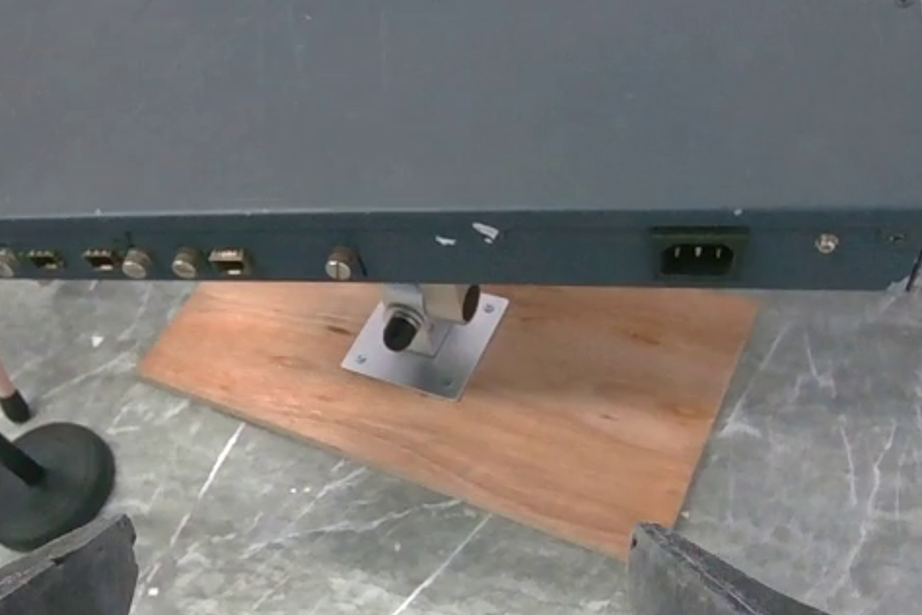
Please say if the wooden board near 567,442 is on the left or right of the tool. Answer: right
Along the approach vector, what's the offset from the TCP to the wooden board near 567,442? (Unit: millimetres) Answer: 286
